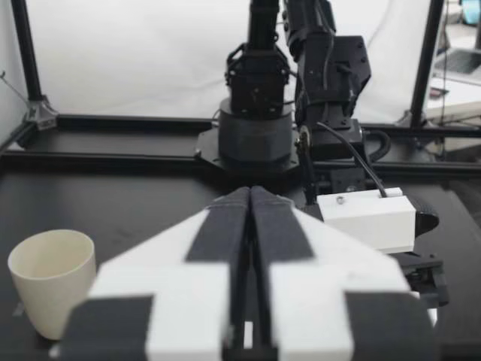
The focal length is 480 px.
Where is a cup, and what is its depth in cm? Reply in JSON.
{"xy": [52, 265], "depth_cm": 46.2}
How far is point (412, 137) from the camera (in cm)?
85.0
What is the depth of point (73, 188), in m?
0.662
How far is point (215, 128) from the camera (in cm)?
81.0
